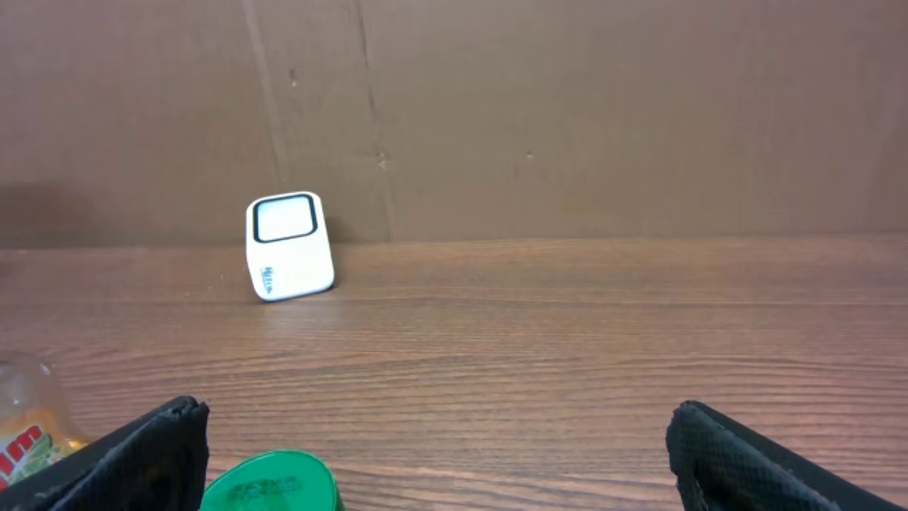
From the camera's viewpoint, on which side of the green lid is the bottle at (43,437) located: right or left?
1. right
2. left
2.
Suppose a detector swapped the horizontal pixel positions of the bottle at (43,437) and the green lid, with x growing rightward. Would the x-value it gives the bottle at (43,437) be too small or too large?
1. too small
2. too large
2.
